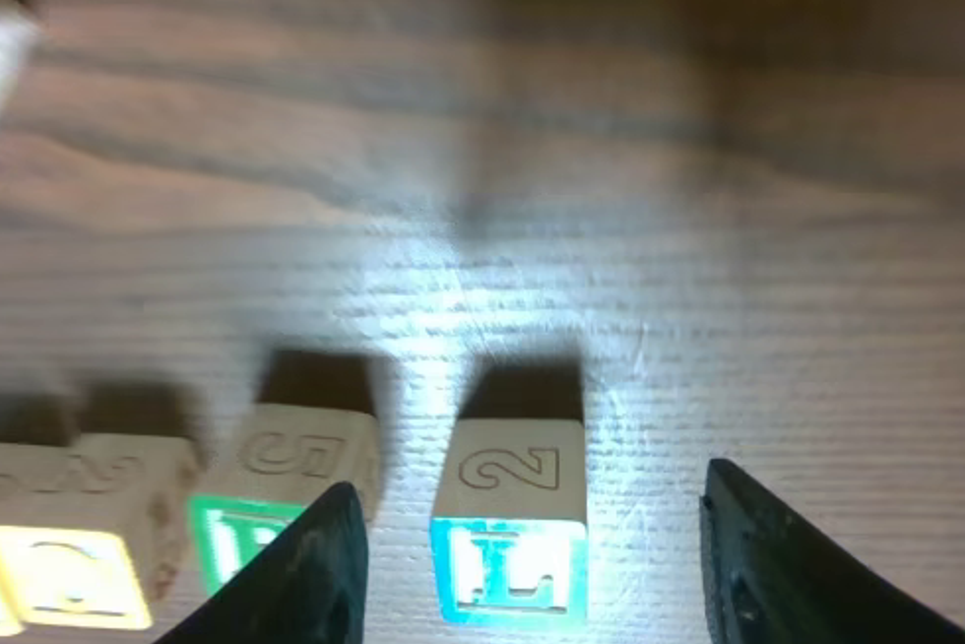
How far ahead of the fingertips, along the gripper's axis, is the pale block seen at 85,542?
2.5 cm
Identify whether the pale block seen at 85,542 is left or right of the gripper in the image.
Left
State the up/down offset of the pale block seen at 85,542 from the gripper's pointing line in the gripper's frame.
Down 3.0 cm
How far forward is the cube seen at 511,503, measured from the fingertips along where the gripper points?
2.3 cm
